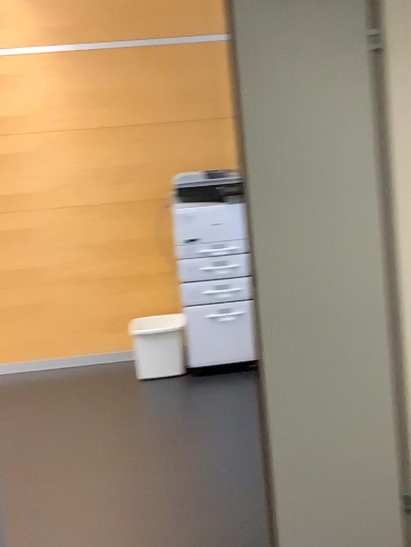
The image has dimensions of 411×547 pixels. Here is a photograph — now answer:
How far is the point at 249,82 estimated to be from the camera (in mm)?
2840

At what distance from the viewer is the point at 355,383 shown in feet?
9.84

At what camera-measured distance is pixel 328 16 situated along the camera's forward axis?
281cm

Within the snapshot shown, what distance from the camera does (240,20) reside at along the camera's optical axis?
2.81m

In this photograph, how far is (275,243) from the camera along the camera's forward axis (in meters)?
2.92

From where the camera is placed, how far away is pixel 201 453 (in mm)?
4491

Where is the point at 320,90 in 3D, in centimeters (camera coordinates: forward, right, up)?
(285, 35, 57)

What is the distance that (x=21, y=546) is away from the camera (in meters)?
3.61

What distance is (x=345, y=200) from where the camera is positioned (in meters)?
2.91

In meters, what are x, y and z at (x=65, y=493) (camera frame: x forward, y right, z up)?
(4.10, -0.60, -0.94)

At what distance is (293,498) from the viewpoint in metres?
3.02
